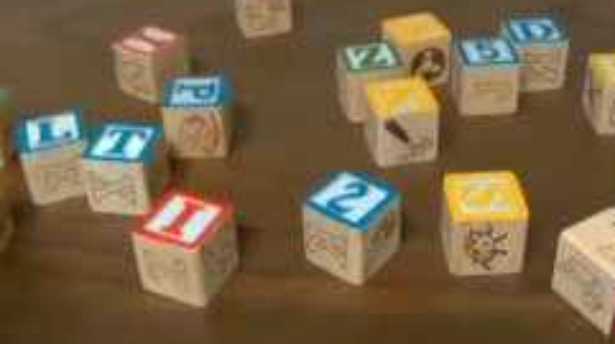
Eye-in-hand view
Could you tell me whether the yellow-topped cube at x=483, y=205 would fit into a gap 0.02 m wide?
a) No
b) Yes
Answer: a
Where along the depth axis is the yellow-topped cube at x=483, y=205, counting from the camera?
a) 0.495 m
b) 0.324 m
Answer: b
